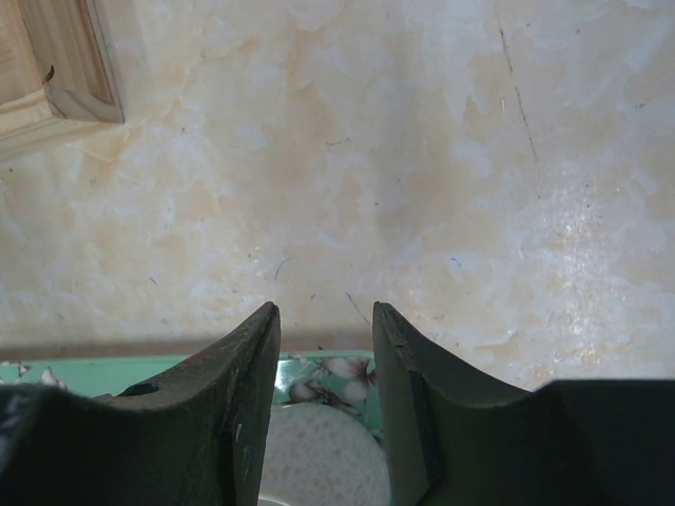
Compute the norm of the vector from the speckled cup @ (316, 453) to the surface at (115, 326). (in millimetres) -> 201 millimetres
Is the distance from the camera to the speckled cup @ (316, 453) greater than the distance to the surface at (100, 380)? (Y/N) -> N
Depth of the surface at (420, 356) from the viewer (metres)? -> 0.093 metres
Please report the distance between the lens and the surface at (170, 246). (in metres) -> 0.287 metres
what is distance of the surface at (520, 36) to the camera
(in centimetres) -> 19.8 centimetres
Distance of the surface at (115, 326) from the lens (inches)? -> 12.6 inches
